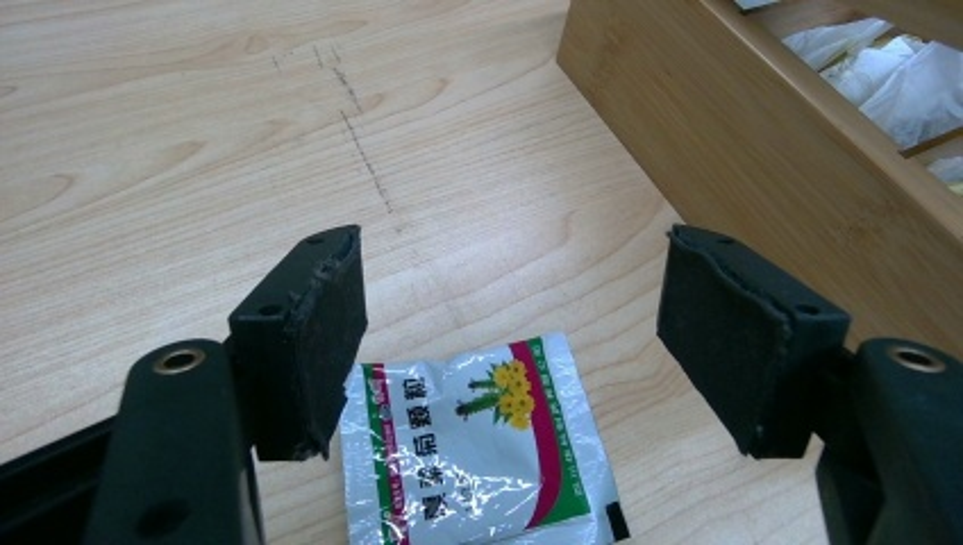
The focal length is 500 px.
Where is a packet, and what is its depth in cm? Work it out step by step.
Pixel: (475, 462)
Opposite edges: (344, 455), (598, 436)
Apparent size = sqrt((598 - 344)^2 + (455 - 436)^2) = 255 px
True size ≈ 8.0 cm
Distance from the camera = focal length * true size / apparent size = 500 * 8.0 / 255 = 15.7 cm
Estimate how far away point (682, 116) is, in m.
0.195
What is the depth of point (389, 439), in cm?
15.2
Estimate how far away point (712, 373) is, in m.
0.091
